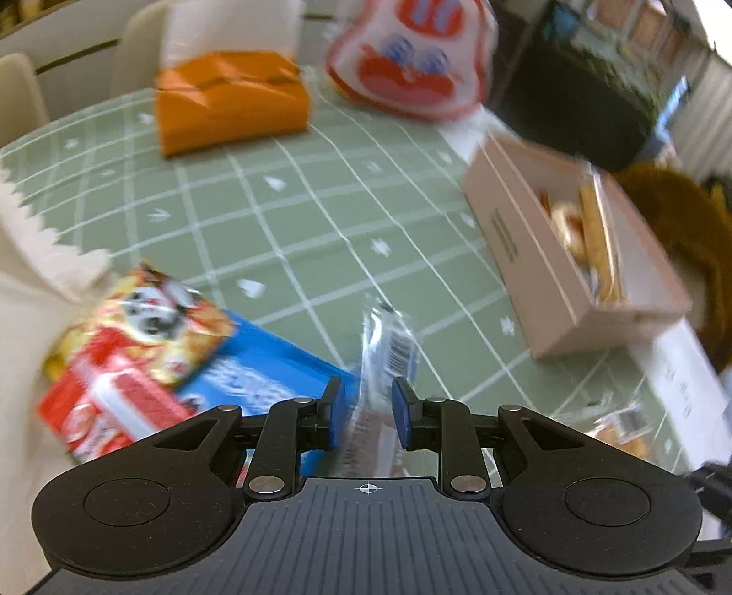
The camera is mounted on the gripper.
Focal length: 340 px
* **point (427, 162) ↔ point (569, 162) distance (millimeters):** 162
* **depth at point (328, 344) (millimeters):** 202
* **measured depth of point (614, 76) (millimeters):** 1248
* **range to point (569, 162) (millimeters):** 305
